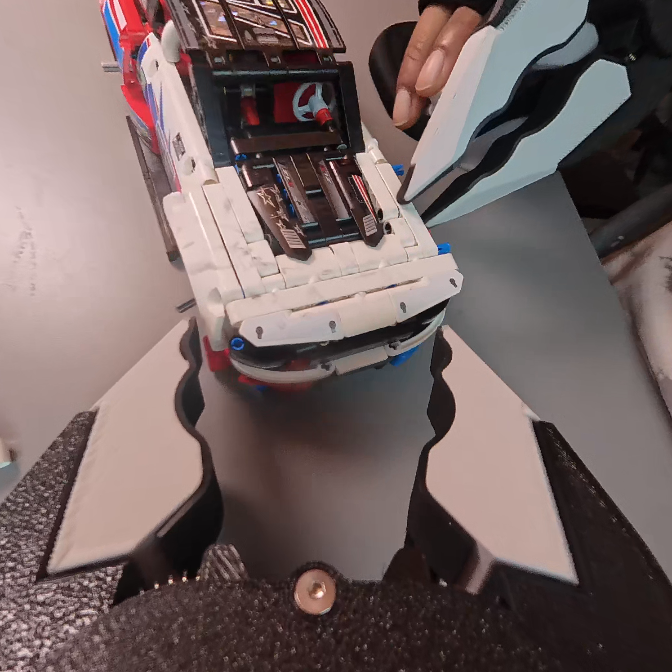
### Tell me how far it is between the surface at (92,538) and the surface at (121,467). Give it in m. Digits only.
0.015

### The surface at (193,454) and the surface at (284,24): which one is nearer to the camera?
surface at (193,454)

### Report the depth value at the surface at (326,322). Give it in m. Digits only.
0.134

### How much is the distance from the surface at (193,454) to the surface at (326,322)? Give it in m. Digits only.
0.072

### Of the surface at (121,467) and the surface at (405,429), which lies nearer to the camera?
surface at (121,467)

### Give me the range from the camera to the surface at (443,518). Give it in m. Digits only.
0.066

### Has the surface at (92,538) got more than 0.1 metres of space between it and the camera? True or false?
false

